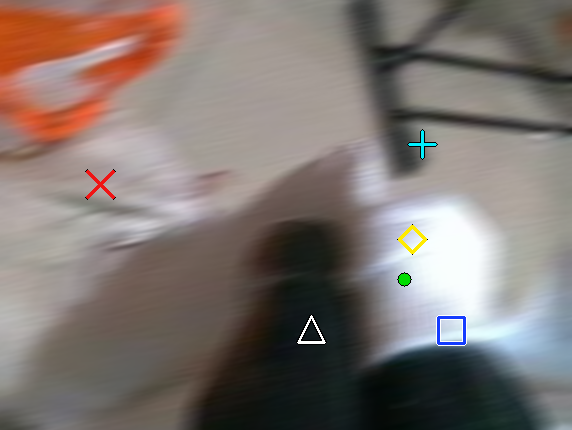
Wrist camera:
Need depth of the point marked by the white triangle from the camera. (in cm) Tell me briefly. The depth is 6.6 cm.
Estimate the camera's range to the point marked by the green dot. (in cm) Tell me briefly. I'd estimate 7.3 cm.
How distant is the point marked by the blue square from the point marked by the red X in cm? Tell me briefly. Around 83.7 cm.
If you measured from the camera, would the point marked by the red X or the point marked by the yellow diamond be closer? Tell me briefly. That would be the point marked by the yellow diamond.
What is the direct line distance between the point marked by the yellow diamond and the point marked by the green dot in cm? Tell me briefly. I get 0.7 cm.
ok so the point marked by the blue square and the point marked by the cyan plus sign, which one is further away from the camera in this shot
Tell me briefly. The point marked by the cyan plus sign sits farther back.
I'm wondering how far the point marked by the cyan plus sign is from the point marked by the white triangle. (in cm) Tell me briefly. Estimated: 119.7 cm.
